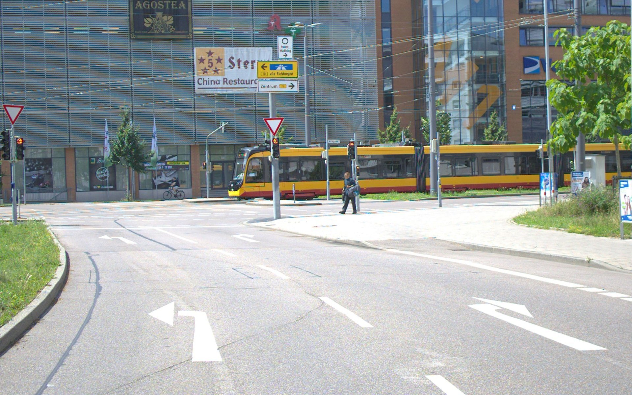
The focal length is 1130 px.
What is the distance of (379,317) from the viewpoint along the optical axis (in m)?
12.6

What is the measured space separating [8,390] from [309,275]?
10.6 m

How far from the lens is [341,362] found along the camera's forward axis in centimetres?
959

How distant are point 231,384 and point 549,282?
31.0 ft

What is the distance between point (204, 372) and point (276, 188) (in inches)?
2410

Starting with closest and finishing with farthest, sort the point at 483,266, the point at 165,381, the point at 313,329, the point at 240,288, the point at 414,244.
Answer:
the point at 165,381 → the point at 313,329 → the point at 240,288 → the point at 483,266 → the point at 414,244

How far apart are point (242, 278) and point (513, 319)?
6614 millimetres

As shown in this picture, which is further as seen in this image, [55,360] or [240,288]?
[240,288]

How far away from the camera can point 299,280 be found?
17655 mm

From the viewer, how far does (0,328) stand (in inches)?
425

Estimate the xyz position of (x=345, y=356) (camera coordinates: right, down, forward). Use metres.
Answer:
(0.27, 1.41, 9.82)

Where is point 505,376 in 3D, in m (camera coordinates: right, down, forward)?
(1.50, 1.42, 8.85)

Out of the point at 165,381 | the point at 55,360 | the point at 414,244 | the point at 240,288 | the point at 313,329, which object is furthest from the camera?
the point at 414,244

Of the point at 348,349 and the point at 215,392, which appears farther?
the point at 348,349

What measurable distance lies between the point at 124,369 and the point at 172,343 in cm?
149

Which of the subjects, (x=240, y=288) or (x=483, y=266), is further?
(x=483, y=266)

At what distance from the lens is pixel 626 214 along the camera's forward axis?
2761cm

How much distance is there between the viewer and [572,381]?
28.1 feet

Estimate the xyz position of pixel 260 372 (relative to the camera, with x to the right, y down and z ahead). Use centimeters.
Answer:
(-43, 144, 911)

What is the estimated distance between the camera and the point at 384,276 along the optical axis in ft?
60.5

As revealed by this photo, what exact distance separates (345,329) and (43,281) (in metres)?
5.86

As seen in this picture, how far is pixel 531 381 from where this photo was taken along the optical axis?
8.66 meters

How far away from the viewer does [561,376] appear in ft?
28.8
